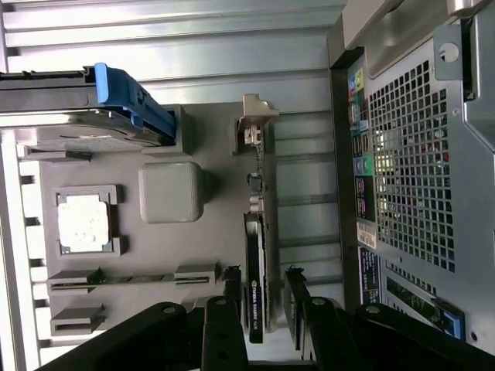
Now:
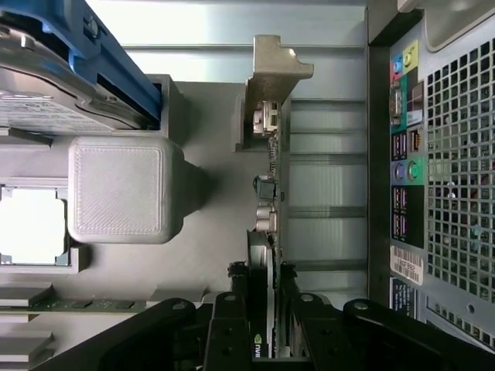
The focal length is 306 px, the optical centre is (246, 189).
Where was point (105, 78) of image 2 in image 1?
[145, 121]
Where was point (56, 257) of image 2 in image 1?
[103, 246]
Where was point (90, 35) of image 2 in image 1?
[140, 101]
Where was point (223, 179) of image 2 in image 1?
[224, 176]
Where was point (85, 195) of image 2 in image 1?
[149, 196]
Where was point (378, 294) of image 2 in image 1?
[350, 260]
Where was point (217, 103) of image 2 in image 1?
[217, 119]
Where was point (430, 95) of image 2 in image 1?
[371, 110]
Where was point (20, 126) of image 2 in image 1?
[74, 149]
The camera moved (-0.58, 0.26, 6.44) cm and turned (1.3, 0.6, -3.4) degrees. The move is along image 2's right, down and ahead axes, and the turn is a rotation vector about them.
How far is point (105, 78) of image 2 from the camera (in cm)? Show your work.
Match in image 1: (145, 121)
Lens distortion: small
Corrected for the turn = (145, 121) rotated by (-1.3, -0.6, 3.4) degrees = (146, 122)
Disparity in y = 122 - 78 = 44 px
Pixels from centre = 122 - 189 = -67 px
Depth = (focal length * move down - pixels from centre * move ahead) / disparity = (306 * 0.26 - (-67) * 6.44) / 44 = (79.56 - (-431.48)) / 44 = 511.04 / 44 = 11.6 cm
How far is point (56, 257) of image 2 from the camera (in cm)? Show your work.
Match in image 1: (103, 246)
Lens distortion: small
Corrected for the turn = (103, 246) rotated by (-1.3, -0.6, 3.4) degrees = (95, 245)
Disparity in x = 95 - 56 = 39 px
Pixels from centre = 95 - 246 = -151 px
Depth = (focal length * move right - pixels from centre * move ahead) / disparity = (306 * (-0.58) - (-151) * 6.44) / 39 = (-177.48 - (-972.44)) / 39 = 794.96 / 39 = 20.4 cm
